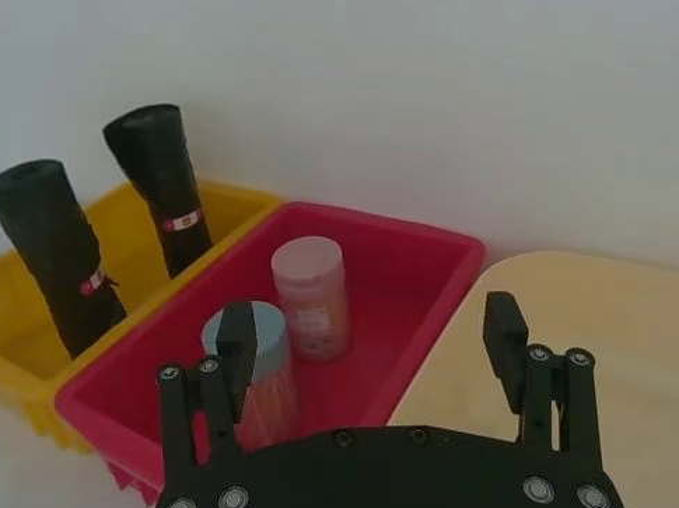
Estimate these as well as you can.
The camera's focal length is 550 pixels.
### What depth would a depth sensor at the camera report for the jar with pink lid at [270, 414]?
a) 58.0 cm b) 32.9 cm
b) 32.9 cm

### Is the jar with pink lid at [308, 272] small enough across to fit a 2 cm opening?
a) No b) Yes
a) No

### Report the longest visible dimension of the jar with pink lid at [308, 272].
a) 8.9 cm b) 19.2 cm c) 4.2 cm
a) 8.9 cm

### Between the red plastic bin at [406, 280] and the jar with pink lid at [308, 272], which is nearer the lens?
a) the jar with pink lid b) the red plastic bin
a) the jar with pink lid

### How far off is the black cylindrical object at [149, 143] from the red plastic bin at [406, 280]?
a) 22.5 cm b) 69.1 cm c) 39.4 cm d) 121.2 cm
a) 22.5 cm

